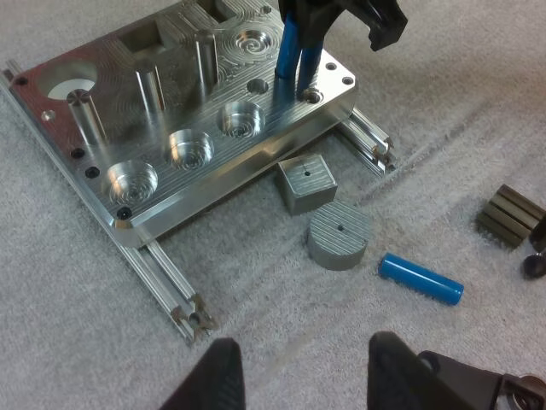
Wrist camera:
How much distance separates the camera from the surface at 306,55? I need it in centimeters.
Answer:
That's 43 cm.
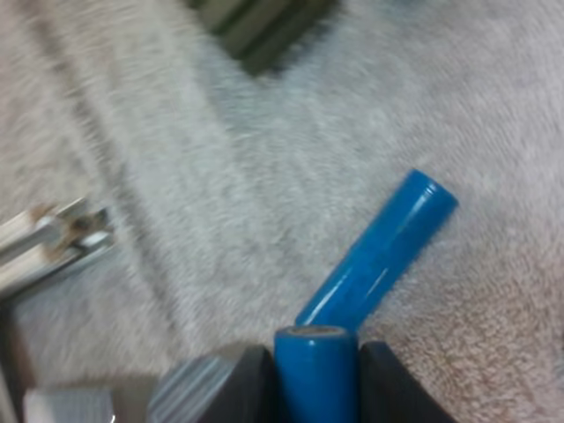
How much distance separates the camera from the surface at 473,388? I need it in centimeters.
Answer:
That's 16 cm.
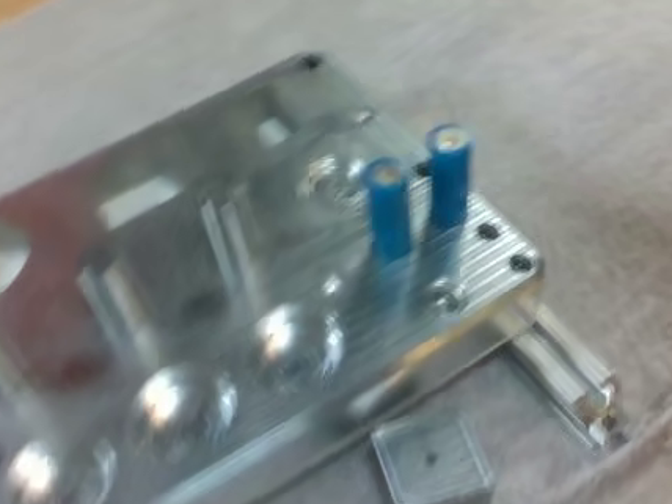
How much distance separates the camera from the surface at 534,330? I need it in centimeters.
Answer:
That's 41 cm.
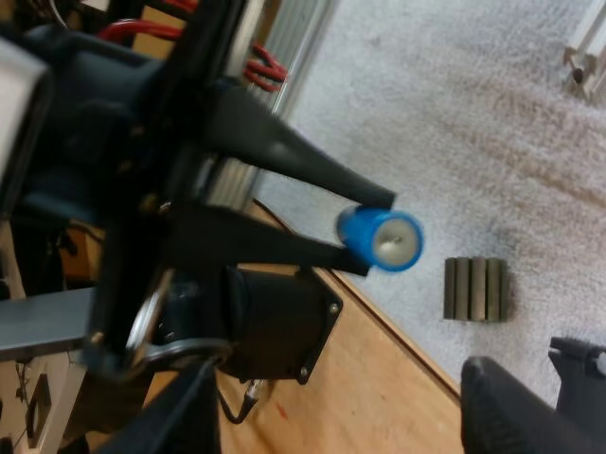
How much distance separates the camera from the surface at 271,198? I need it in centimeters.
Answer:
That's 63 cm.
